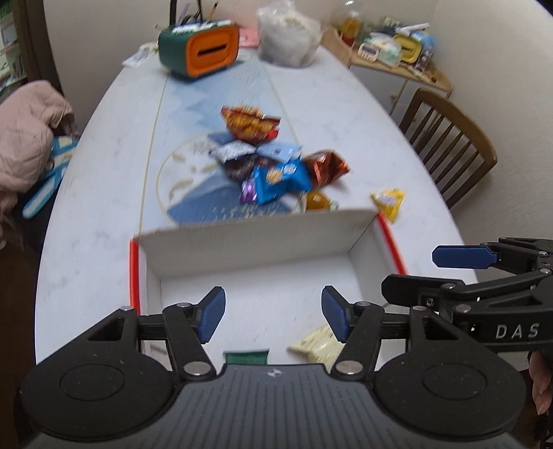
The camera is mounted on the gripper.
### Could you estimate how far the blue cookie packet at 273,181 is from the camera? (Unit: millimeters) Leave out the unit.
397

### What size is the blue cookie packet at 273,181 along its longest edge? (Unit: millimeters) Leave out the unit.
86

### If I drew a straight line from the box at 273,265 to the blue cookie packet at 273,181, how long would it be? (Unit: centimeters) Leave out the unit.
13

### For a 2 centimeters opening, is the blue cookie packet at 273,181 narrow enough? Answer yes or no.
No.

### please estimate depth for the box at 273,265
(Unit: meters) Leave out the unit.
0.36

